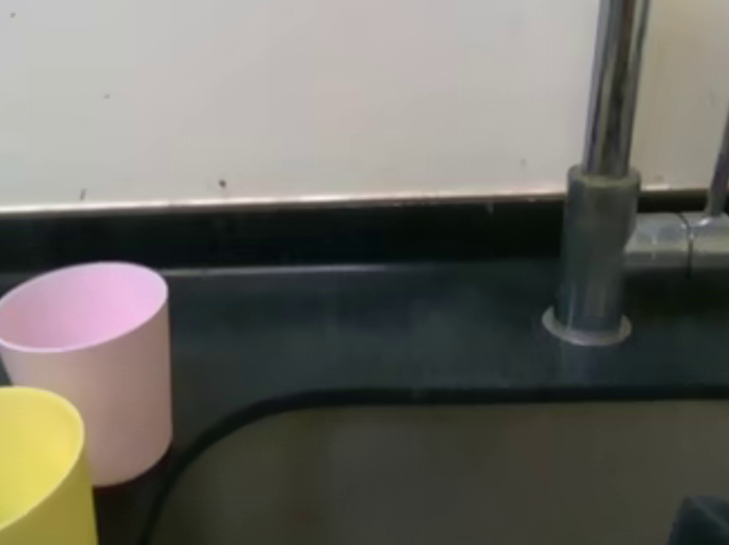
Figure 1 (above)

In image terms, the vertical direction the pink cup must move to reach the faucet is up.
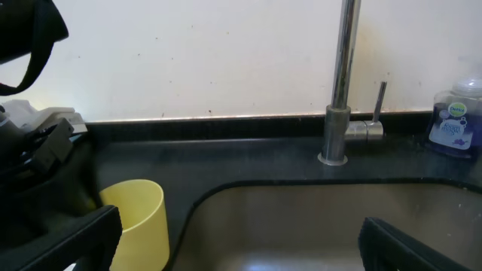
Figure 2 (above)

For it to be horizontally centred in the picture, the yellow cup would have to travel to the right.
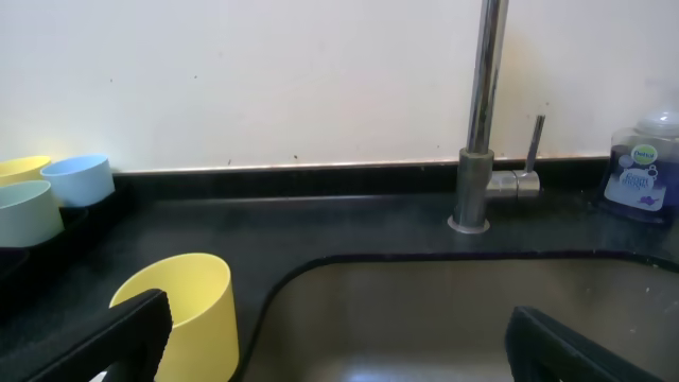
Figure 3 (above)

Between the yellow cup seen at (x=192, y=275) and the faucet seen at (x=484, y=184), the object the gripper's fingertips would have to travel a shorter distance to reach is the yellow cup.
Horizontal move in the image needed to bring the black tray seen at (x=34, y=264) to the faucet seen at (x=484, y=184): right.
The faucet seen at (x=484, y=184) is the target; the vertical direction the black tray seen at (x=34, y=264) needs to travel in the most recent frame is up.
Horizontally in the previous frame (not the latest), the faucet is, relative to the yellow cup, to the right.
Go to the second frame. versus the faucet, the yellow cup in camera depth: closer
